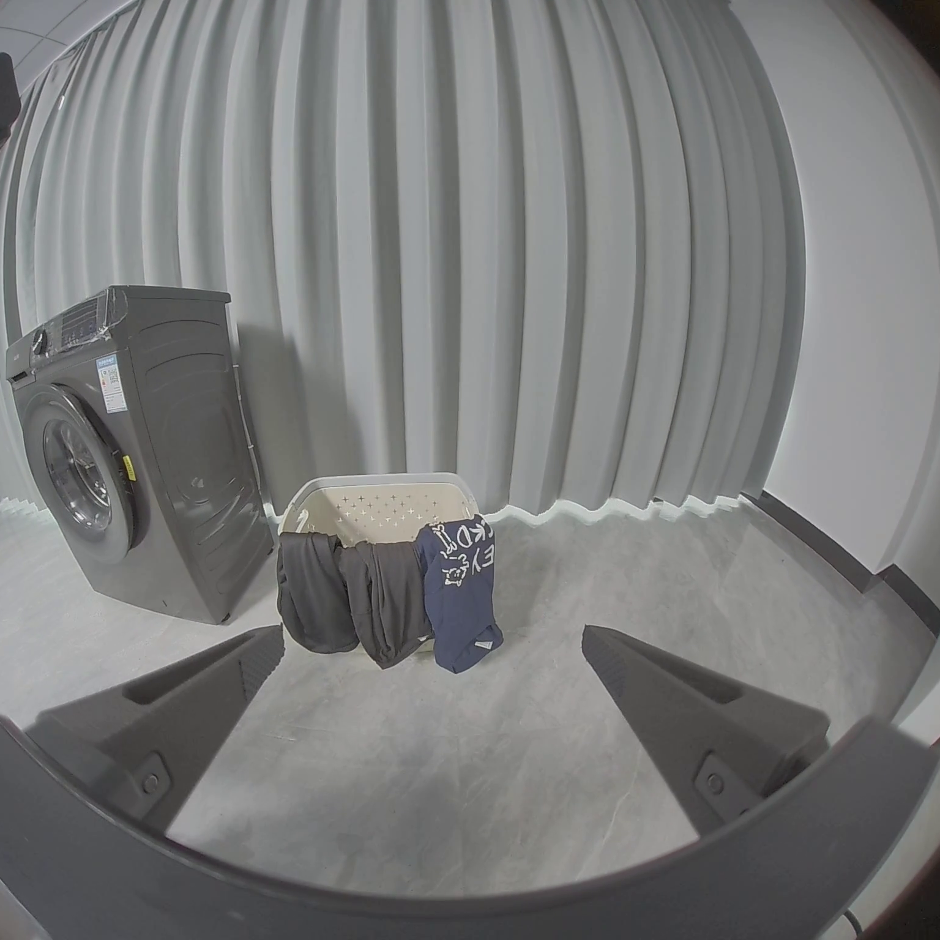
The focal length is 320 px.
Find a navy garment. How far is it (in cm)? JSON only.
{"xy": [455, 553], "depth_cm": 50.6}
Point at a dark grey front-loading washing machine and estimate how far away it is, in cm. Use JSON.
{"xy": [133, 422], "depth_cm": 47.7}
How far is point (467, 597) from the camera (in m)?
0.522
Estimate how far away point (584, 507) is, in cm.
119.4
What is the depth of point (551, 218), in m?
0.773
